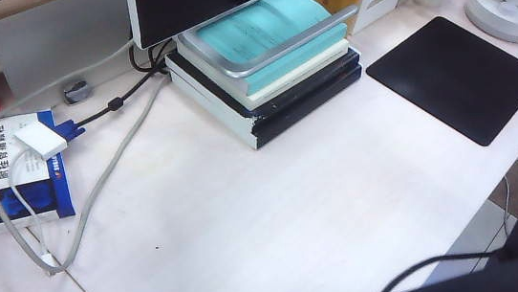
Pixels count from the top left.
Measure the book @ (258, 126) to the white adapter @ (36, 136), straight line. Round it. approximately 13 in
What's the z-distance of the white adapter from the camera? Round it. approximately 24 in
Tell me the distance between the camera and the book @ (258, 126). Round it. approximately 27 in
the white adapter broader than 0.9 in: yes
